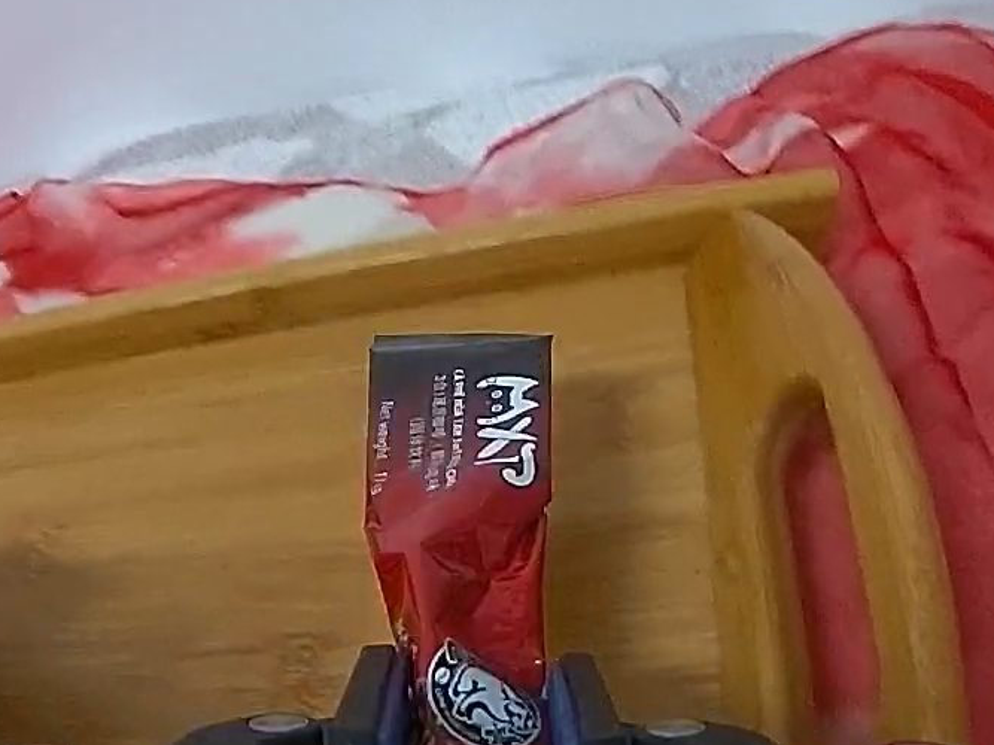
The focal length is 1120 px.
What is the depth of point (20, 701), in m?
0.229
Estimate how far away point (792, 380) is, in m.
0.212
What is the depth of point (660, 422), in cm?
24.4
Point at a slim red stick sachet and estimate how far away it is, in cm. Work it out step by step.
Pixel: (471, 499)
Endpoints: (379, 584), (544, 583)
Apparent size = √((544 − 379)² + (584 − 583)²) = 165 px
Real size ≈ 2.4 cm
Distance from the camera = focal length × real size ÷ apparent size = 1120 × 2.4 ÷ 165 = 16.3 cm
